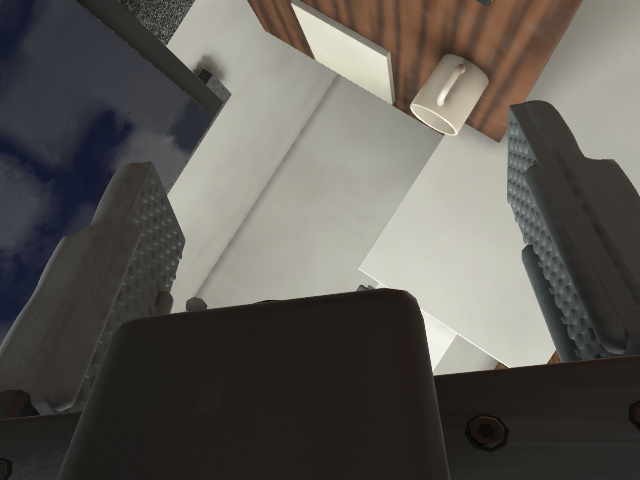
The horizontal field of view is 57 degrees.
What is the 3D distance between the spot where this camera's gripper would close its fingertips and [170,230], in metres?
0.046

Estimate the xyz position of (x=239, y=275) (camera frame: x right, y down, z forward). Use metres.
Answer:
(-0.434, 0.191, 3.167)

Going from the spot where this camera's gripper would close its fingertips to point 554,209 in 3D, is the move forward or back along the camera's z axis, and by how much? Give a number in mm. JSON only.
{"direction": "back", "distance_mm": 47}

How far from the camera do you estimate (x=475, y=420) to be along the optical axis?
0.222ft

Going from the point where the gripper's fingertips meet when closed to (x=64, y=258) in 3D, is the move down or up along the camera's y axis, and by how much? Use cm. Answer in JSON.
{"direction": "down", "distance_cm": 2.0}

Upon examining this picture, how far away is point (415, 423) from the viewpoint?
45 mm

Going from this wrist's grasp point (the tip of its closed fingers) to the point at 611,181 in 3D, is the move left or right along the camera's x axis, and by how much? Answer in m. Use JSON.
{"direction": "right", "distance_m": 0.052}

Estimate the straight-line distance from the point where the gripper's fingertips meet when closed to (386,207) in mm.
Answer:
2936

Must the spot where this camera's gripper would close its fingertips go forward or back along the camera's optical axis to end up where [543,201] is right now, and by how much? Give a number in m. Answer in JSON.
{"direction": "back", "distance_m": 0.044}

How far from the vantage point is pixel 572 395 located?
0.223 feet

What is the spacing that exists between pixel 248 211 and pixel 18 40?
8.841 ft

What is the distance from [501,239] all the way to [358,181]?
6.528 ft

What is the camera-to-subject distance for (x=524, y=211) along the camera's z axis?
0.452 feet

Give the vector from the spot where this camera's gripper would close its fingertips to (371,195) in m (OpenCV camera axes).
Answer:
(0.267, -0.217, 2.929)

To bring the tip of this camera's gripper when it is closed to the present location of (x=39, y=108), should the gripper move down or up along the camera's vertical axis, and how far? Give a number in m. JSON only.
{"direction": "up", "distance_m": 0.108}

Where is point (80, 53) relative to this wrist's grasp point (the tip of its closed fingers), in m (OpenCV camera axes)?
(-0.232, -0.161, 0.403)

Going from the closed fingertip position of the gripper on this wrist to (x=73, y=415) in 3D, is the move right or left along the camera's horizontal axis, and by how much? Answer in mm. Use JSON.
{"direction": "left", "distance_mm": 37}

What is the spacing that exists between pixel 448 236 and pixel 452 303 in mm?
132

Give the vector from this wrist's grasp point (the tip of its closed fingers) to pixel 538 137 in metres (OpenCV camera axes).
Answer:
(0.045, -0.006, -0.028)

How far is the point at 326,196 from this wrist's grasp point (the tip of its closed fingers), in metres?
2.975
